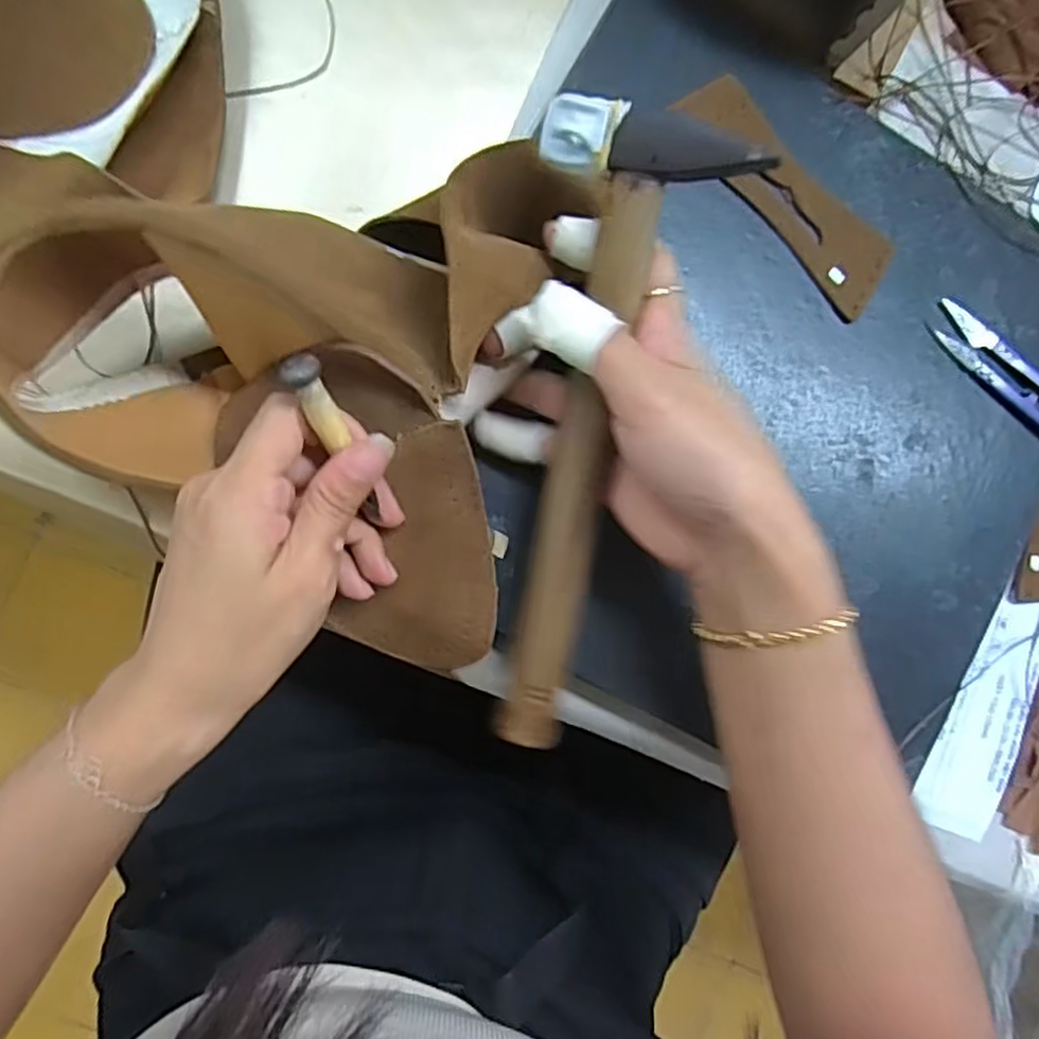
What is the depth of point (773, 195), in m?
0.333
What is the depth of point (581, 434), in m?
0.264
